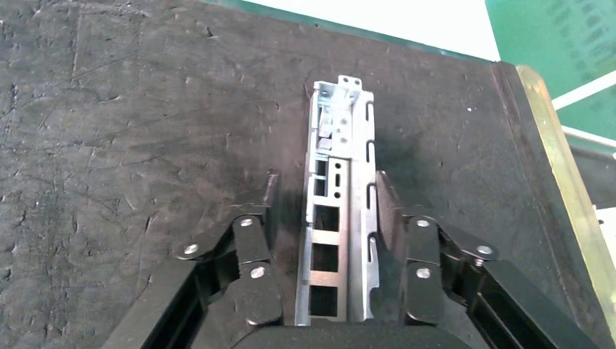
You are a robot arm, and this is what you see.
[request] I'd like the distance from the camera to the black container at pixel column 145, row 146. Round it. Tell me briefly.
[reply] About 14 centimeters.
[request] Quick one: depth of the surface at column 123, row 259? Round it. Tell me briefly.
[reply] Estimated at 13 centimeters.
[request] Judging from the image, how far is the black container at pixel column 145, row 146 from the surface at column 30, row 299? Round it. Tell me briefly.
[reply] About 7 centimeters.
